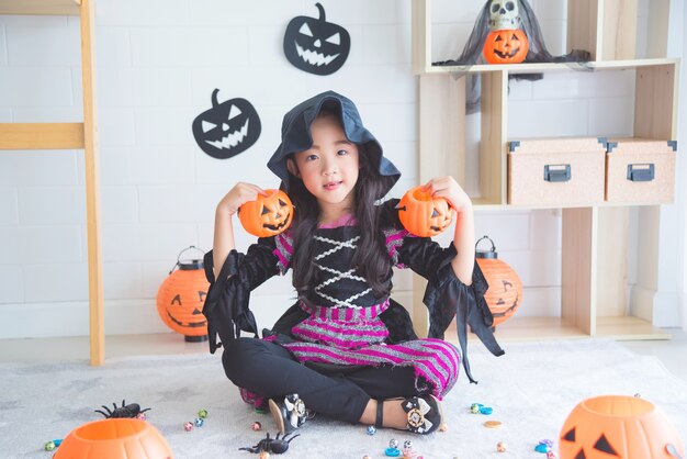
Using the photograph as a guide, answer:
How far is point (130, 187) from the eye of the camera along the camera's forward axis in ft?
9.99

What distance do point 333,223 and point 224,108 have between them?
966 millimetres

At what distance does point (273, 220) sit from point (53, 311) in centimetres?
136

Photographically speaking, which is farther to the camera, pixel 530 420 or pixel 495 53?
pixel 495 53

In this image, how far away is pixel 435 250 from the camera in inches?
87.7

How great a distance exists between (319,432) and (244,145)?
4.33ft

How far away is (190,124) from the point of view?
3023 mm

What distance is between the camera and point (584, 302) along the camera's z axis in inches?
117

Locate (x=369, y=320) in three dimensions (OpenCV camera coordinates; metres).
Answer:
(0.07, 0.24, 2.23)

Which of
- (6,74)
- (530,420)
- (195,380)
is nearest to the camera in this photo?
(530,420)

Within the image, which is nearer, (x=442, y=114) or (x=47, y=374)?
(x=47, y=374)

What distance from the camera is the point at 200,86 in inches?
118

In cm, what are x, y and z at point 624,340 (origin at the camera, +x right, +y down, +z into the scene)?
(96, 38, 290)

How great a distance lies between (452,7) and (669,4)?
756mm

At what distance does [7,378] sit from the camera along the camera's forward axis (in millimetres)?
2523

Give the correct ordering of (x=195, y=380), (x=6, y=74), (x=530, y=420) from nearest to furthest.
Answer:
1. (x=530, y=420)
2. (x=195, y=380)
3. (x=6, y=74)

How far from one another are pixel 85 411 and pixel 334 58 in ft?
4.90

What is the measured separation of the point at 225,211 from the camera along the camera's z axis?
2.15 metres

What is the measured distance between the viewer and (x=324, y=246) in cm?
222

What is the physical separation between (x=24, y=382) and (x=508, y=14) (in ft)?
6.21

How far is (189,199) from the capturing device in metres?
3.07

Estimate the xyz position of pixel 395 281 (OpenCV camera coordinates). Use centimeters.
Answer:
(20, 20, 318)

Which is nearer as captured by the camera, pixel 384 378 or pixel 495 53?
pixel 384 378
